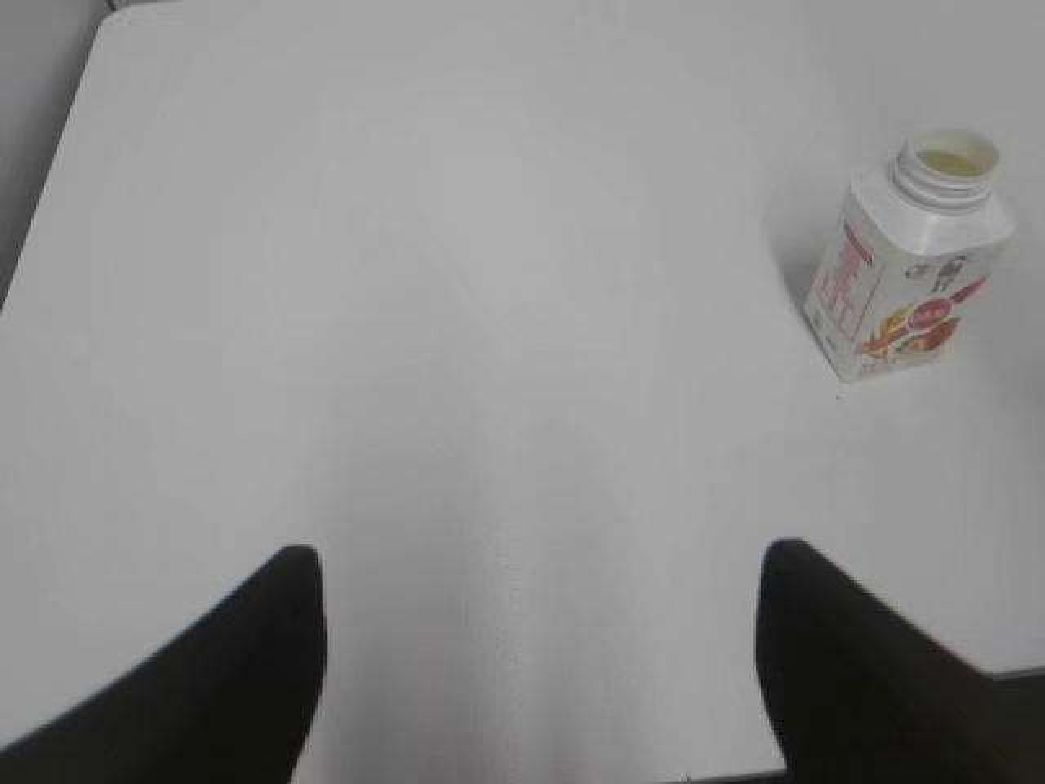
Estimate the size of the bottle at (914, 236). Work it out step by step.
True size ≈ 12.2 cm
Endpoints: (839, 375), (971, 133)
Apparent size = √((971 − 839)² + (375 − 133)²) = 276 px
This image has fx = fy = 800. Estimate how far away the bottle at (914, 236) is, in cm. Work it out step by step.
Distance = focal length × true size / apparent size = 800 × 12.2 / 276 = 35.4 cm
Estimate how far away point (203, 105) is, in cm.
56.1
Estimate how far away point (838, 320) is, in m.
0.389
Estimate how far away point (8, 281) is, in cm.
51.9
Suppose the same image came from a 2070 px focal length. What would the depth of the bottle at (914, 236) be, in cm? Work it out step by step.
Distance = focal length × true size / apparent size = 2070 × 12.2 / 276 = 91.5 cm
